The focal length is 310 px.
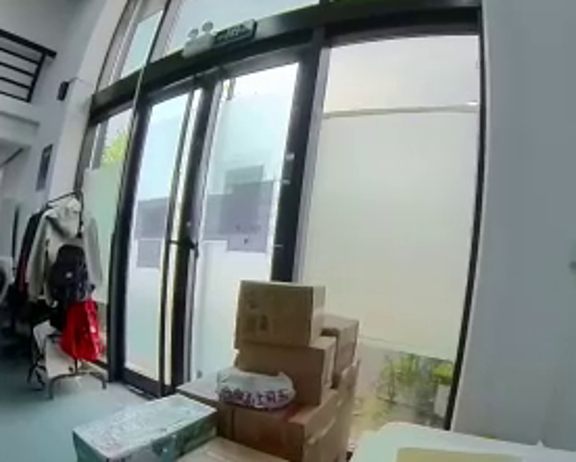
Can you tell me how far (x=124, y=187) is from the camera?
101.41 inches

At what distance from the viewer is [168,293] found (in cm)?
212.2

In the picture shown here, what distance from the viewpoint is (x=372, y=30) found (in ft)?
5.804

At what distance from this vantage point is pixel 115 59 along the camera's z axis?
3357mm

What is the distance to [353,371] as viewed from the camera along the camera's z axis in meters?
1.167

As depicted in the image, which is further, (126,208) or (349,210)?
(126,208)

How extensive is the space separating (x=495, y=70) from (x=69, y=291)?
105.11 inches

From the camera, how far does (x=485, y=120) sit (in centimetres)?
128.6

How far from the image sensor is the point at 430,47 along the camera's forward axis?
63.60 inches

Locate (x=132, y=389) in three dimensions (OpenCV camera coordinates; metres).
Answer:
(-1.320, 1.216, 2.265)

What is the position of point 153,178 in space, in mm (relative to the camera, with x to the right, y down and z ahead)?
(-1044, -433, 2496)

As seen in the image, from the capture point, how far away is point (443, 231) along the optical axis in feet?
4.505

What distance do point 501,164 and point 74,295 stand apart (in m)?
2.542

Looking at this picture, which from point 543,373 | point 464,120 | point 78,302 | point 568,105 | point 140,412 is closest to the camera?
point 140,412

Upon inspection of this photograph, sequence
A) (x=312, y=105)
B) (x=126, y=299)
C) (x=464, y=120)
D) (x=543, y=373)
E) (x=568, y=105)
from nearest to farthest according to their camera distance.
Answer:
(x=543, y=373) → (x=568, y=105) → (x=464, y=120) → (x=312, y=105) → (x=126, y=299)

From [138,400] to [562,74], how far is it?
311.2 cm

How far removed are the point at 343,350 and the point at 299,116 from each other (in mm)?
1320

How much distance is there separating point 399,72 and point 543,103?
0.836 m

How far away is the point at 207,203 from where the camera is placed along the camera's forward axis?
2.125 m

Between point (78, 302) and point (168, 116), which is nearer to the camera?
point (78, 302)

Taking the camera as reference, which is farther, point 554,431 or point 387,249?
point 387,249

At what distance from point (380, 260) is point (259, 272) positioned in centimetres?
70.2

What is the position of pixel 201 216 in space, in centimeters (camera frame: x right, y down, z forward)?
(-57.0, -10.7, 213.1)
